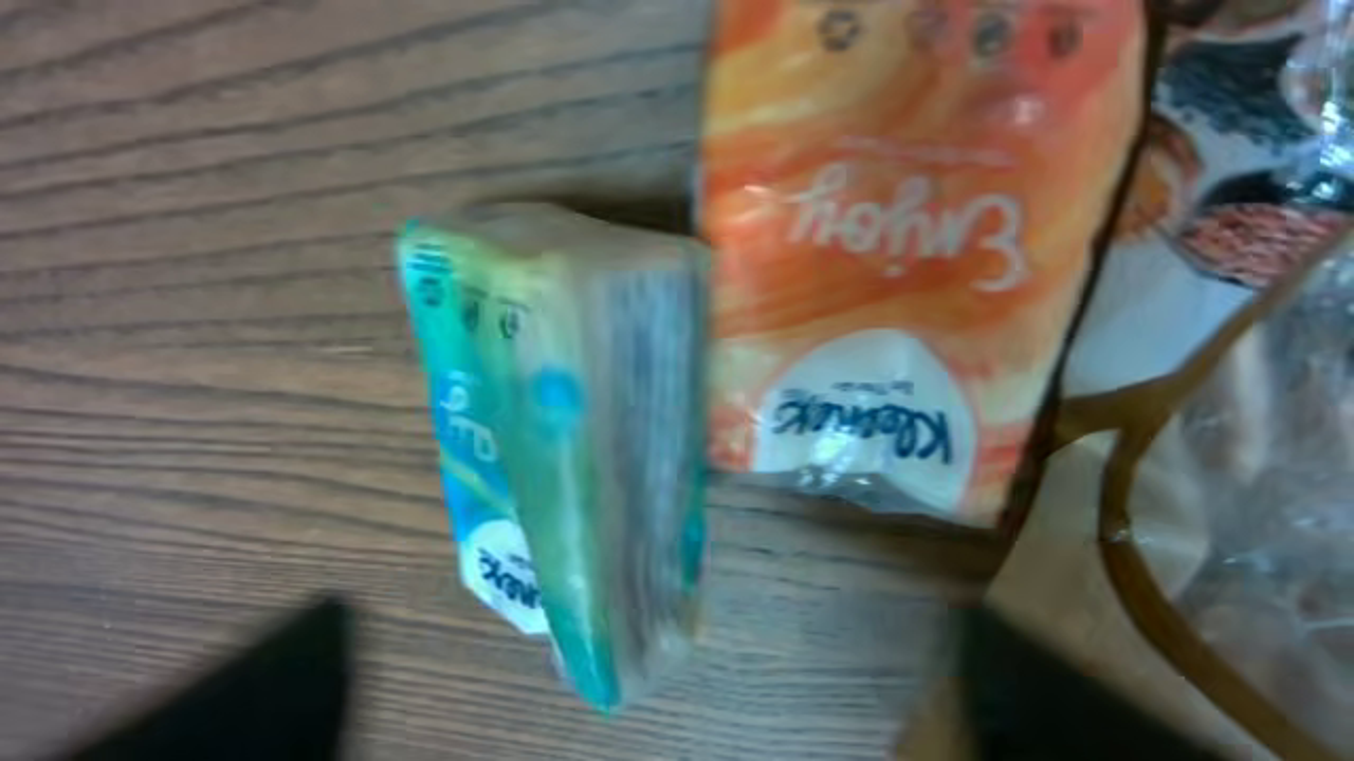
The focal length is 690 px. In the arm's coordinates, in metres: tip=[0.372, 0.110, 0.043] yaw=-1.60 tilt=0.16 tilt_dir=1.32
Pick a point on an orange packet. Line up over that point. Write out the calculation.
Orange packet: pixel (910, 233)
Where the gripper would land: (685, 561)
Error right in the picture ≈ 0.027 m
Error up in the picture ≈ 0.052 m
Picture right, in the arm's axes = (cos(yaw), sin(yaw)) = (cos(-1.60), sin(-1.60)) = (-0.029, -1.000)
Picture up, in the arm's axes = (-sin(yaw), cos(yaw)) = (1.000, -0.029)
Move = error right · picture right + error up · picture up = 0.027 · (-0.029, -1.000) + 0.052 · (1.000, -0.029) = (0.051, -0.029) m
Goal = tip + move = (0.372, 0.110) + (0.051, -0.029) = (0.423, 0.081) m
Distance to move = √(0.051² + (-0.029)²) = 0.059 m
Already lined up (within 0.02 m)? 0.059 ≥ 0.02, so no
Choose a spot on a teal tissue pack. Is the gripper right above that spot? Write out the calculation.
Teal tissue pack: pixel (563, 487)
Where the gripper would land: (685, 561)
Error right in the picture ≈ -0.017 m
Error up in the picture ≈ 0.018 m
Picture right, in the arm's axes = (cos(yaw), sin(yaw)) = (cos(-1.60), sin(-1.60)) = (-0.029, -1.000)
Picture up, in the arm's axes = (-sin(yaw), cos(yaw)) = (1.000, -0.029)
Move = error right · picture right + error up · picture up = -0.017 · (-0.029, -1.000) + 0.018 · (1.000, -0.029) = (0.018, 0.016) m
Goal = tip + move = (0.372, 0.110) + (0.018, 0.016) = (0.390, 0.126) m
Distance to move = √(0.018² + 0.016²) = 0.024 m
Lined up (within 0.02 m)? 0.024 ≥ 0.02, so no
